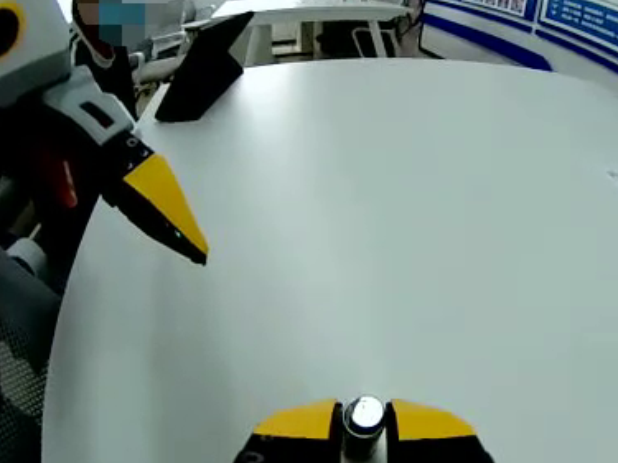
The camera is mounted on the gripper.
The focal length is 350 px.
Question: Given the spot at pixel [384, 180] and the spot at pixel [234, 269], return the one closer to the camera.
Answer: The spot at pixel [234, 269]

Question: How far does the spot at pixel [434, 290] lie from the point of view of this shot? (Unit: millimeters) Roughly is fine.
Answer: 209mm

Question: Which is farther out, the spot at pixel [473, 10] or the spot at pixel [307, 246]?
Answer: The spot at pixel [473, 10]

